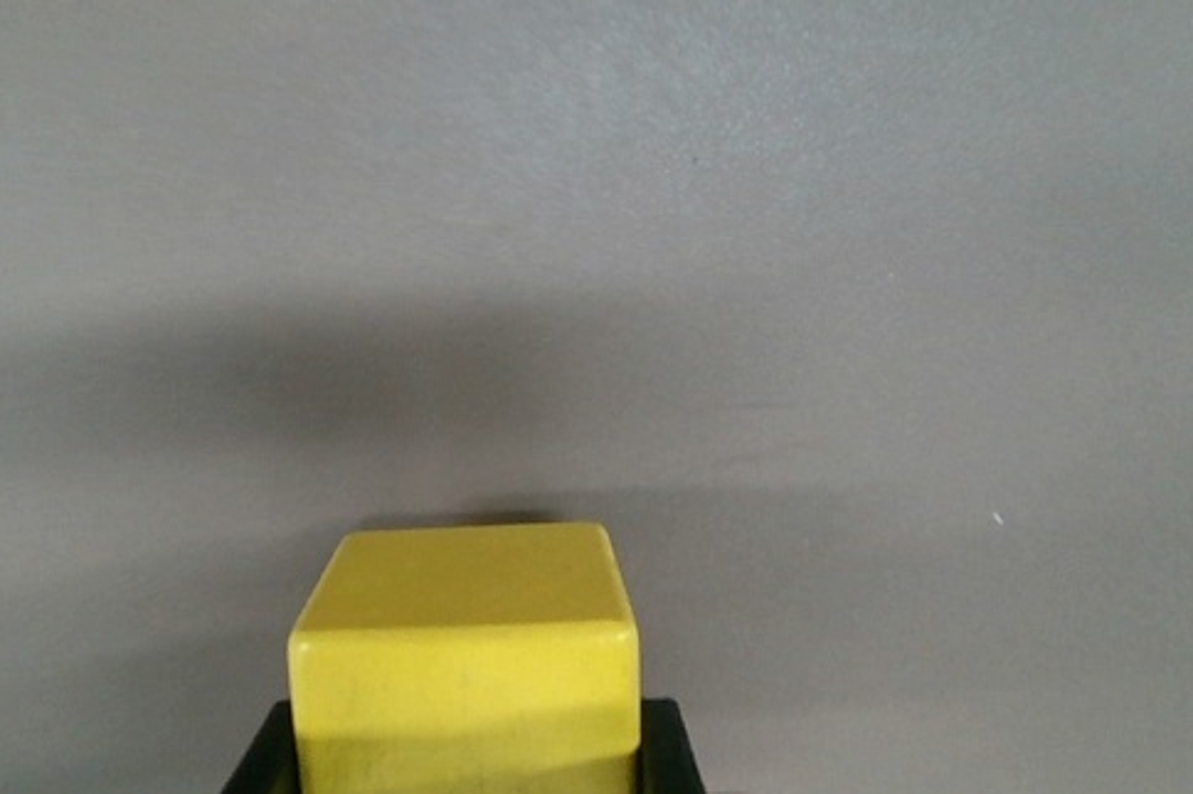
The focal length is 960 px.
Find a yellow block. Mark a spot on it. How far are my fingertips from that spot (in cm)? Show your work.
Where the fingertips would meet: pixel (475, 745), depth ~ 16.4 cm
Yellow block: pixel (464, 654), depth ~ 13.3 cm
Ahead = object depth - fingertip depth = 13.3 - 16.4 = -3.1 cm
Right of the fingertips ~ 0.1 cm
Down from the fingertips ~ -2.4 cm
Distance = sqrt(ahead**2 + right**2 + down**2) = sqrt((-3.1)**2 + 0.1**2 + (-2.4)**2) = 3.9 cm
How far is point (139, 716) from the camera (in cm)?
20.5
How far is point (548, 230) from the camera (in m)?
0.188
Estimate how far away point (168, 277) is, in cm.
18.9
